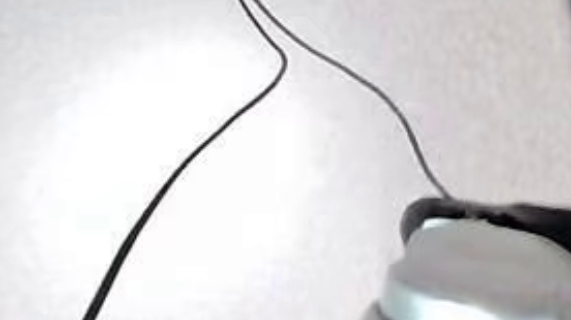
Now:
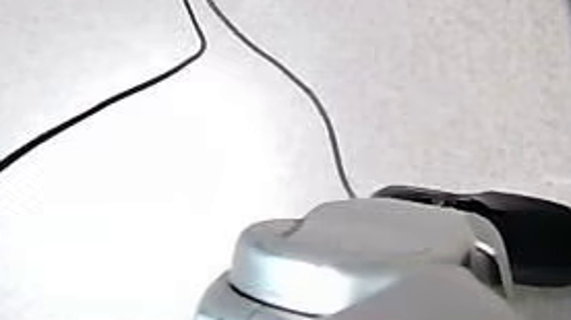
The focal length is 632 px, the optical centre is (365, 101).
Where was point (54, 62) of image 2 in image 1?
[106, 80]
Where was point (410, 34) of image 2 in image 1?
[443, 47]
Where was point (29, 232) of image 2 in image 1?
[90, 240]
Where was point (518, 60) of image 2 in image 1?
[548, 72]
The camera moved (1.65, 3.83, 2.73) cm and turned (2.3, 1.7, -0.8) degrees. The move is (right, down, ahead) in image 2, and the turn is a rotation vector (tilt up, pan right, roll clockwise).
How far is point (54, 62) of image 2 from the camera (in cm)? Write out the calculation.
Same point in image 1: (106, 80)
Lens distortion: small
Corrected for the turn = (106, 80) rotated by (-2.3, -1.7, 0.8) degrees = (84, 101)
Parallax in y = 101 - 62 = 39 px
Pixels from centre = 101 - 101 = 0 px
Depth = (focal length * move down - pixels from centre * move ahead) / parallax = (632 * 3.83 - 0 * 2.73) / 39 = (2420.56 - 0) / 39 = 2420.56 / 39 = 62.1 cm
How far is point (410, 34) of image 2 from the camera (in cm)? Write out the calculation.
Same point in image 1: (443, 47)
Lens distortion: small
Corrected for the turn = (443, 47) rotated by (-2.3, -1.7, 0.8) degrees = (424, 74)
Parallax in y = 74 - 34 = 40 px
Pixels from centre = 74 - 101 = -27 px
Depth = (focal length * move down - pixels from centre * move ahead) / parallax = (632 * 3.83 - (-27) * 2.73) / 40 = (2420.56 - (-73.71)) / 40 = 2494.27 / 40 = 62.4 cm
